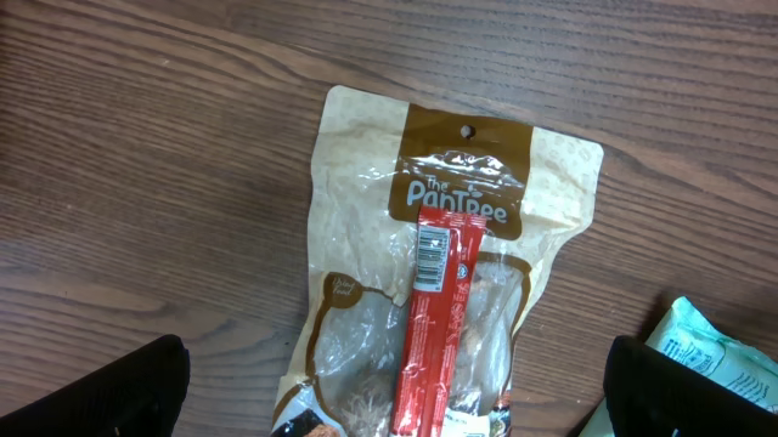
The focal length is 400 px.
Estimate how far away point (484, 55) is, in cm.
20.9
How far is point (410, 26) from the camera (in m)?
0.207
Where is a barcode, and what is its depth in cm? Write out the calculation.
Pixel: (433, 236)
Endpoints: (428, 290), (435, 227)
Size in the image = √((435 - 428)² + (290 - 227)²) = 63 px
Actual size ≈ 3.2 cm
Distance = focal length × actual size / size in the image = 400 × 3.2 / 63 = 20.3 cm
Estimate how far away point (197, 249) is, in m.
0.232
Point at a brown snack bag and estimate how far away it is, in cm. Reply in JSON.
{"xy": [406, 155], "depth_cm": 20.2}
